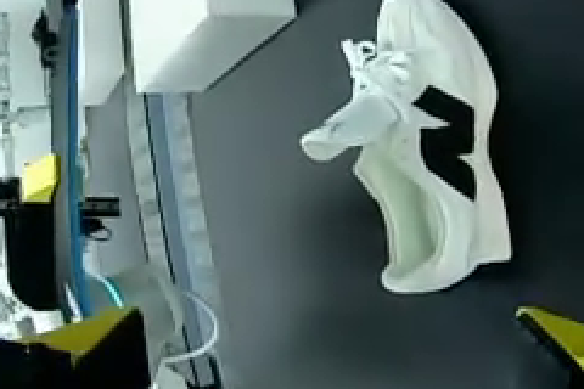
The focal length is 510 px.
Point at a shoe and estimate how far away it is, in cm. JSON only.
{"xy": [417, 117], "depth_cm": 43.8}
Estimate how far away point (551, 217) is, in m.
0.421
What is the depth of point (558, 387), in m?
0.079
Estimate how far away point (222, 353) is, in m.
1.096
